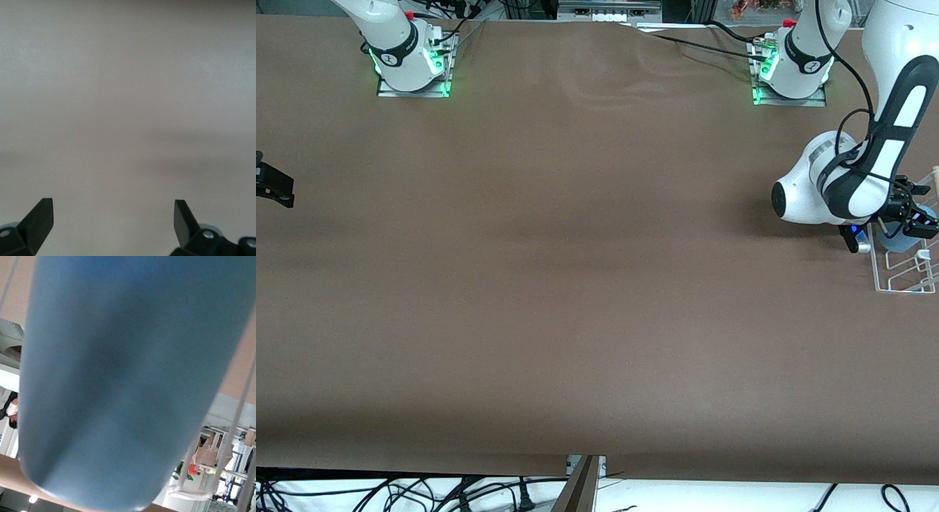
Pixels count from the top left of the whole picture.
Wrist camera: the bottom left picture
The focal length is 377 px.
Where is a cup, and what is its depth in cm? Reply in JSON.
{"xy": [143, 342], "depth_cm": 11.2}
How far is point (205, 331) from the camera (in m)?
0.113
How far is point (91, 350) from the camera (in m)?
0.115
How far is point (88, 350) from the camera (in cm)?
11.5
